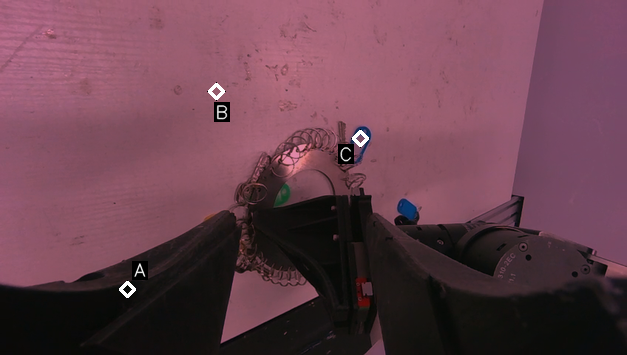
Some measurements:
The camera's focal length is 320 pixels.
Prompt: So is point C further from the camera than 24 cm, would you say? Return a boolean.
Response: True

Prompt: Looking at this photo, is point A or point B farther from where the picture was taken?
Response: point B

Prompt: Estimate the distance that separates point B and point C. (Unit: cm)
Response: 18.1

